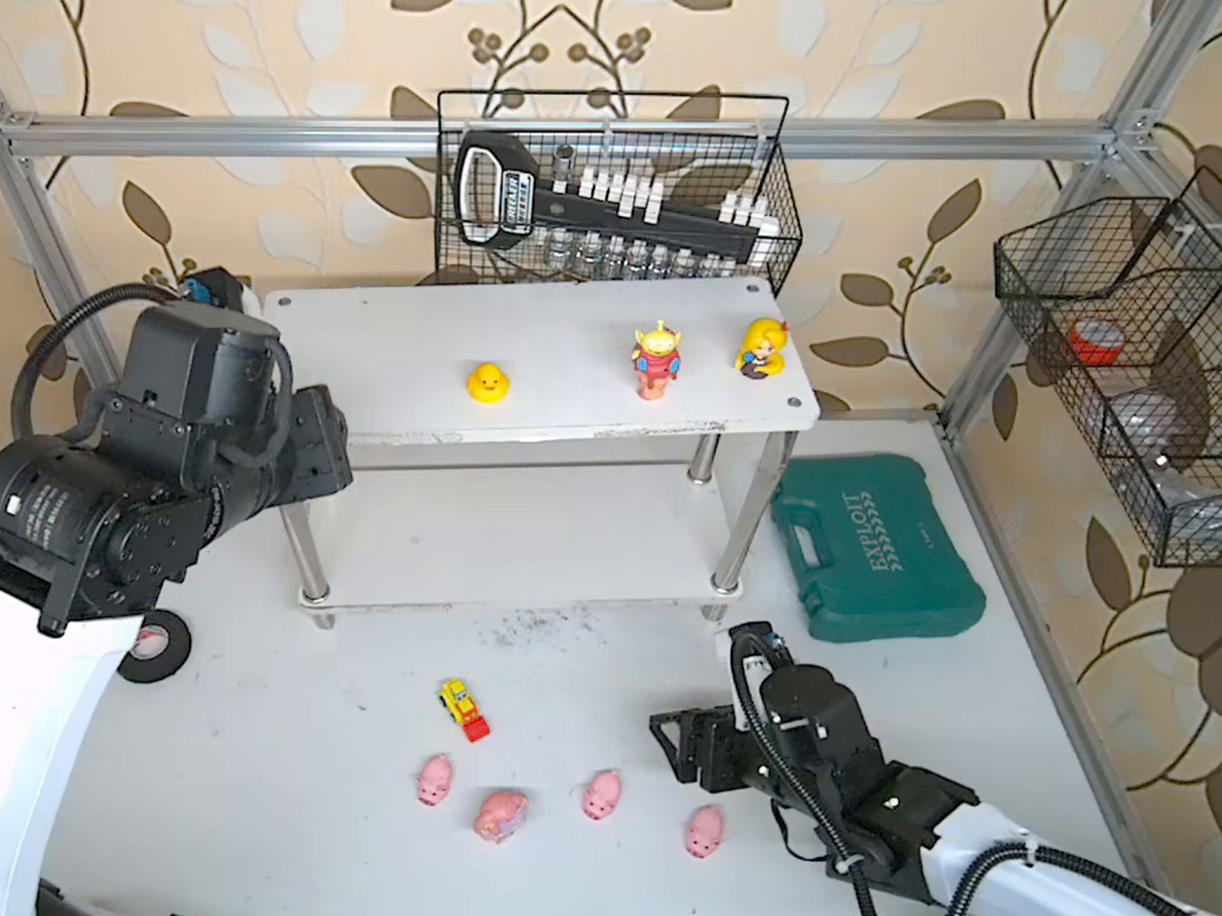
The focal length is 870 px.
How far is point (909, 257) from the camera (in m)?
1.06
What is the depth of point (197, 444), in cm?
40.6
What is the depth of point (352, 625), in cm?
100.9
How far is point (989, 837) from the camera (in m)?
0.56
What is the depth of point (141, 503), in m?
0.37
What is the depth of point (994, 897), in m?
0.54
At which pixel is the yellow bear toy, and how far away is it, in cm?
(758, 354), 76.0 cm
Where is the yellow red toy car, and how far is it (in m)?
(459, 698), 0.930 m
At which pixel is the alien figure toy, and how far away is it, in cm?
(657, 362), 71.7 cm
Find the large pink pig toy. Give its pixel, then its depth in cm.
(496, 816), 82.4 cm
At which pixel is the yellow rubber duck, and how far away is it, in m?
(487, 384), 0.739 m
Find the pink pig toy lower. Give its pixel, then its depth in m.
(701, 835), 0.838 m
